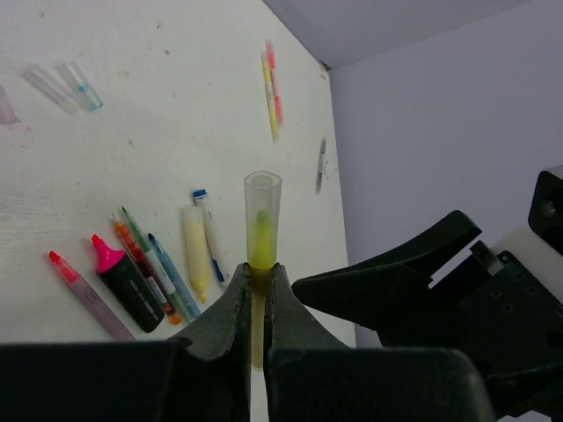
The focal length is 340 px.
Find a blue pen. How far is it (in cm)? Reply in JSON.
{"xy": [164, 259], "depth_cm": 32.5}
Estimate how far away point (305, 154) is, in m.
0.67
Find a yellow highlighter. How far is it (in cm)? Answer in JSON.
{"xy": [262, 185], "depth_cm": 12.0}
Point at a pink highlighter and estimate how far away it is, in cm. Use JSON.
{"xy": [116, 270], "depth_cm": 27.1}
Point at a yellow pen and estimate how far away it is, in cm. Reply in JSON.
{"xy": [270, 100], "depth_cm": 56.8}
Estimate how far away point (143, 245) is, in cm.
30.9
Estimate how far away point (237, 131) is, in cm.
47.3
